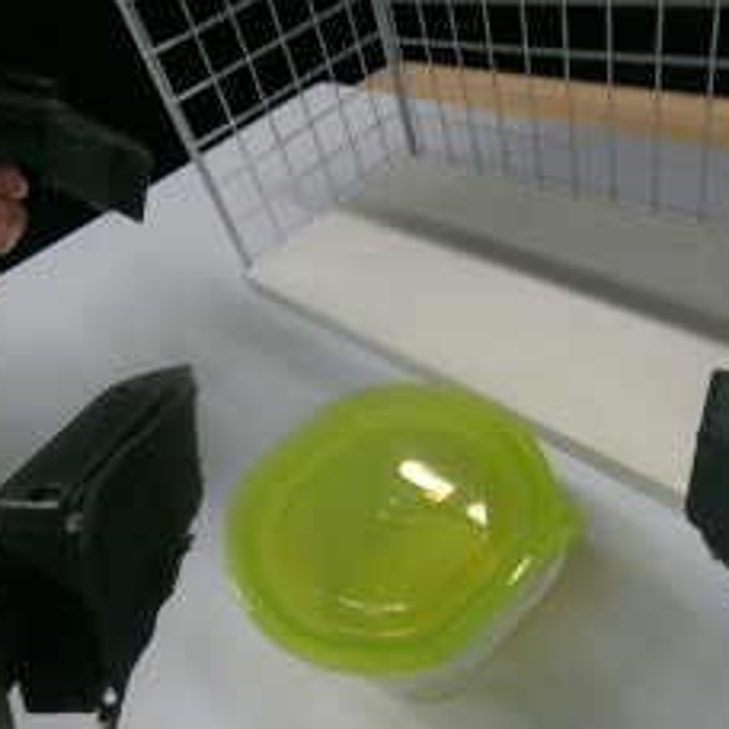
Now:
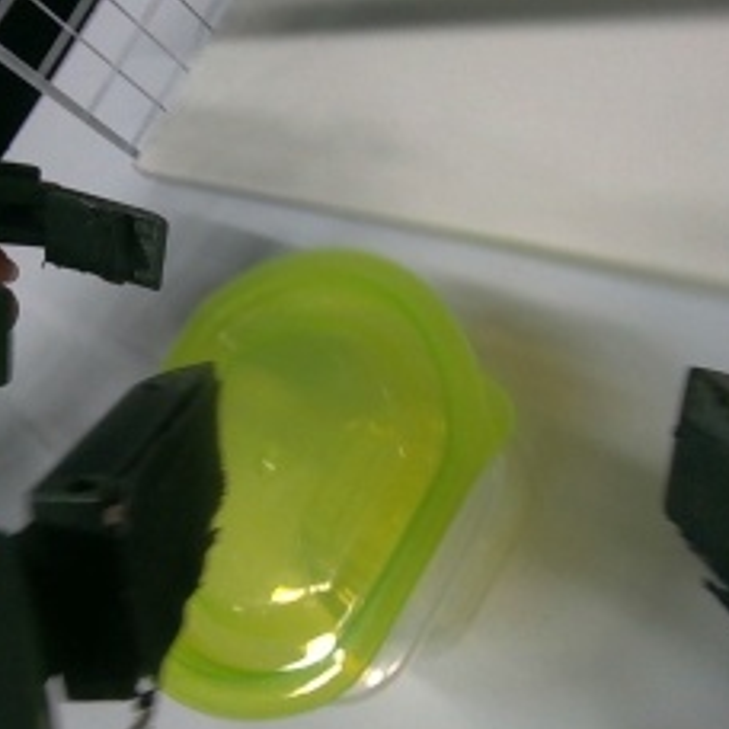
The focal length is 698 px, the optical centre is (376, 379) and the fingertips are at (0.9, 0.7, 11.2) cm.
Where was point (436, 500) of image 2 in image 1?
[502, 580]
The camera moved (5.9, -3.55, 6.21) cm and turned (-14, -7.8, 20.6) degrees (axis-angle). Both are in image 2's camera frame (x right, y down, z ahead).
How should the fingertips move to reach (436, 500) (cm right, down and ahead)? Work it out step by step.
Match in image 1: (502, 580)
Lens distortion: small
Without the rotation = (502, 580) rotated by (14, 7.8, -20.6) degrees = (630, 338)
Disparity in x = 630 - 436 = 194 px
Pixels from centre = 630 - 376 = 254 px
Depth = (focal length · move right - pixels from centre · move ahead) / disparity = (698 · 5.9 - 254 · 6.21) / 194 = (4118.2 - 1577.34) / 194 = 2540.86 / 194 = 13.1 cm
Right of the camera = (x - centre x) · depth / focal length = (436 - 376) · 13.1 / 698 = 1.1 cm
Down from the camera = (y - centre y) · depth / focal length = (500 - 379) · 13.1 / 698 = 2.3 cm
Offset = (right, down, depth) - fingertips = (1.1, 2.3, 13.1) - (0.9, 0.7, 11.2) = (0.2, 1.6, 1.9) cm
Is that point where the fingertips would close? no
